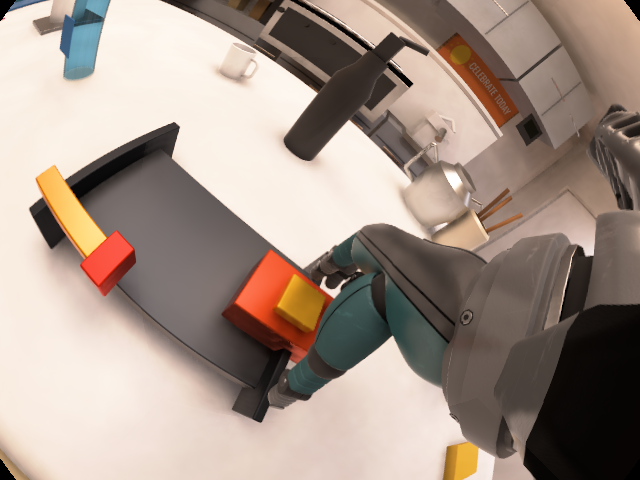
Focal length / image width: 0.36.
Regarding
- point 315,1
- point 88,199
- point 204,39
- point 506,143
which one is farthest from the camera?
point 506,143

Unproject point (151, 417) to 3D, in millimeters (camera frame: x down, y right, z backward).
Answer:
(169, -160, -134)

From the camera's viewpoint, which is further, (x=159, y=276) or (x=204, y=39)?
(x=204, y=39)

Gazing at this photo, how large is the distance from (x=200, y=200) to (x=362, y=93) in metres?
0.351

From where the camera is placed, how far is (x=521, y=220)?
211.4 cm

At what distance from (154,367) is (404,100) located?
2360 mm

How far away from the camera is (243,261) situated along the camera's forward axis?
250 mm

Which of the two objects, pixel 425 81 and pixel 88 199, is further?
pixel 425 81

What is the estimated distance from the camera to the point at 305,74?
1679 mm

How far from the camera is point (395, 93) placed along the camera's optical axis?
1113mm

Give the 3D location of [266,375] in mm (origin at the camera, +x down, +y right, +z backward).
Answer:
(126, -50, -187)

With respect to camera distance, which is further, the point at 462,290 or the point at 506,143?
the point at 506,143

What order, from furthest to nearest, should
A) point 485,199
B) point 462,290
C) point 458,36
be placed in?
point 485,199
point 458,36
point 462,290

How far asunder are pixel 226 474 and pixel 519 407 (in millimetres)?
283

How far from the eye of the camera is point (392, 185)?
80.1cm

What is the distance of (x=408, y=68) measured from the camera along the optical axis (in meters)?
1.592

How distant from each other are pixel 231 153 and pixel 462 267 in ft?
1.351

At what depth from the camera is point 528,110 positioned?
1362 millimetres

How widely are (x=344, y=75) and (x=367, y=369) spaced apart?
52.1 cm

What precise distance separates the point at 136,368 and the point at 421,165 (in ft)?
7.256

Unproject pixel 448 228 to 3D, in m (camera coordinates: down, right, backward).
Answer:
(-0.041, 0.454, -0.740)

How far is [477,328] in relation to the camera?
0.039m

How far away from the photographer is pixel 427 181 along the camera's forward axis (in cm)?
70.2
